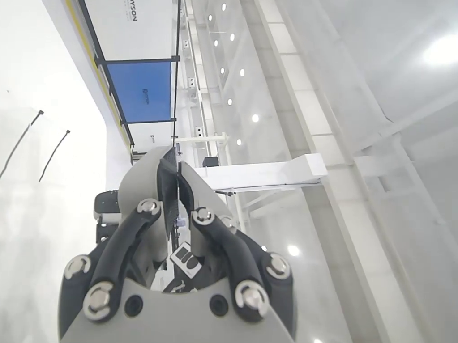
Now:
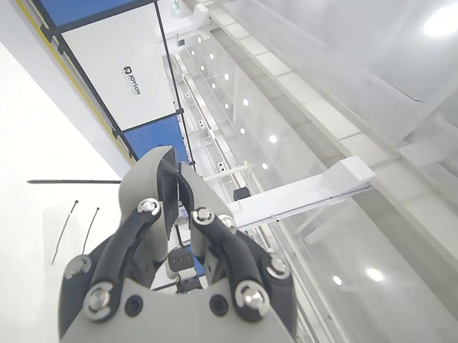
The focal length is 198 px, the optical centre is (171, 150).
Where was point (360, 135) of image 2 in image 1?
[330, 136]
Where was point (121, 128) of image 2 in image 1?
[106, 57]
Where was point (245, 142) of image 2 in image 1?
[229, 114]
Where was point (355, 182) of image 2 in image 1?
[309, 176]
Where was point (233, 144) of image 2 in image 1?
[216, 112]
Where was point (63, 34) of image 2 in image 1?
out of view
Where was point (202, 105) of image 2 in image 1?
[198, 62]
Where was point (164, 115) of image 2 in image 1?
[157, 57]
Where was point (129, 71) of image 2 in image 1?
out of view
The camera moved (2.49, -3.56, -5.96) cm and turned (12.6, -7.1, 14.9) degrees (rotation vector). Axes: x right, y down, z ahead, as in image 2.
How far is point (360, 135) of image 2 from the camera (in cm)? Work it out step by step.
Same point in image 1: (330, 136)
Lens distortion: small
With the camera's turn undone = (330, 136) rotated by (-12.6, 7.1, -14.9) degrees = (367, 132)
Shift in x = 367 − 360 = 7 px, too small to triangulate
Estimated depth ≈ 252.0 cm
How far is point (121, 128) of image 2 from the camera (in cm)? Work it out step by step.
Same point in image 1: (106, 57)
Lens distortion: small
With the camera's turn undone = (106, 57) rotated by (-12.6, 7.1, -14.9) degrees = (121, 122)
Shift in y = 122 − 128 = -6 px, too small to triangulate
Estimated depth ≈ 196.3 cm
